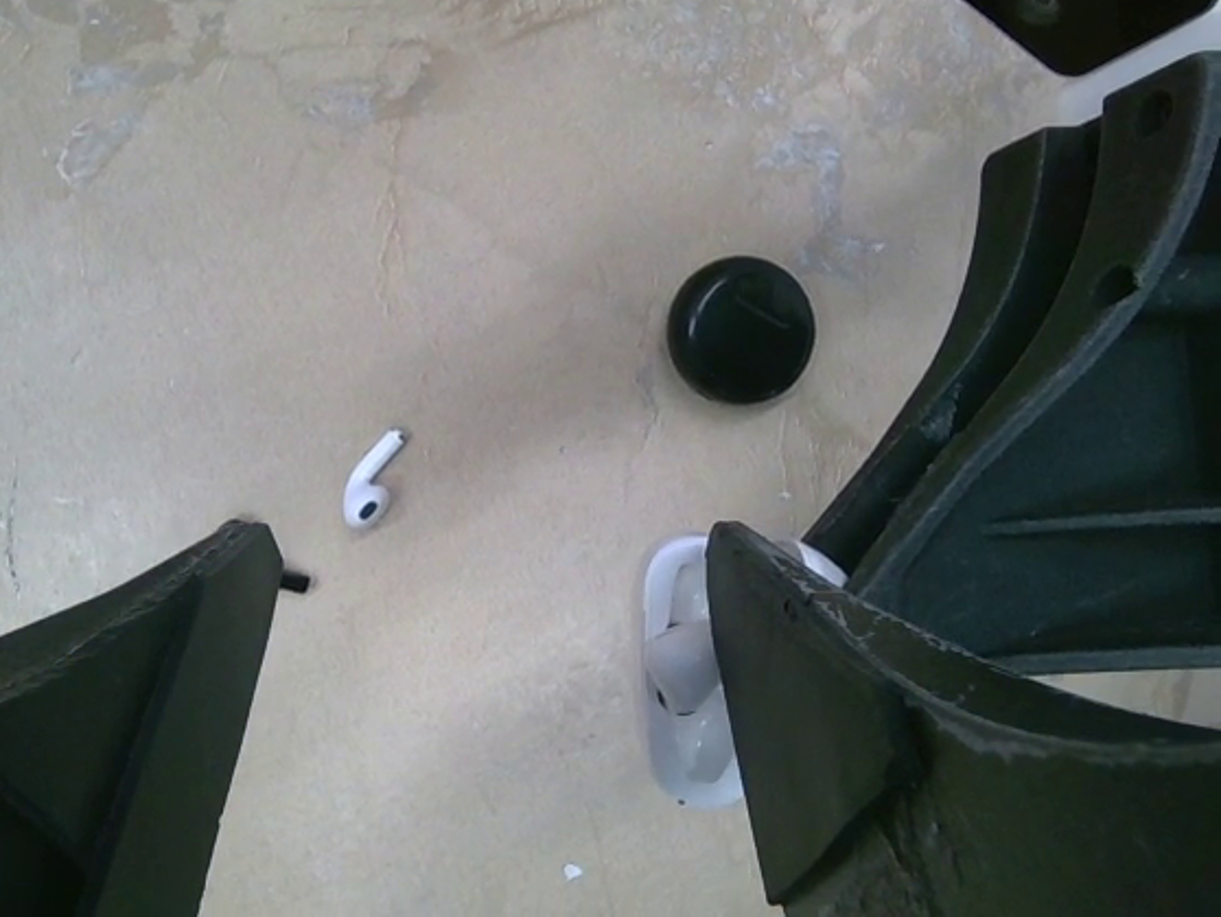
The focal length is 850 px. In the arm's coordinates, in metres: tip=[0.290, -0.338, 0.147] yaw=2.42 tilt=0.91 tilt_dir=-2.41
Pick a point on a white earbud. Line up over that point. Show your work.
White earbud: at (368, 500)
Spot straight below the gripper: (439, 505)
Gap right in the picture ≈ -0.022 m
Gap up in the picture ≈ 0.003 m
Picture right, in the arm's axes = (cos(yaw), sin(yaw)) = (cos(2.42), sin(2.42)) = (-0.751, 0.661)
Picture up, in the arm's axes = (-sin(yaw), cos(yaw)) = (-0.661, -0.751)
Move = gap right × picture right + gap up × picture up = -0.022 × (-0.751, 0.661) + 0.003 × (-0.661, -0.751) = (0.015, -0.017) m
Target = tip + move = (0.290, -0.338) + (0.015, -0.017) = (0.305, -0.355) m
Length of the move = √(0.015² + (-0.017)²) = 0.023 m
Lined up before moving (within 0.02 m)? 0.023 ≥ 0.02, so no
